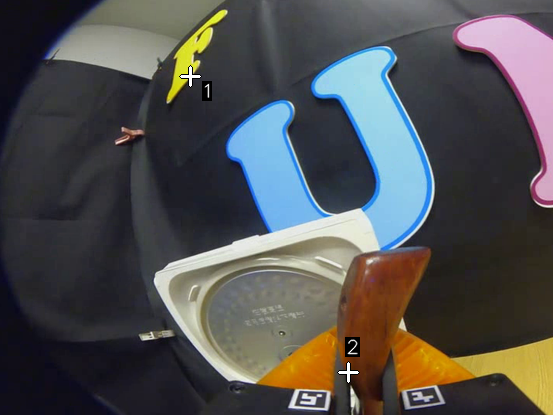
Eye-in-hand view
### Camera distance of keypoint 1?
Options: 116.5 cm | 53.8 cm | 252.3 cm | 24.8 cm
53.8 cm

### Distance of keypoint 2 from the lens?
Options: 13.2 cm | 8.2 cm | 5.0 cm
8.2 cm

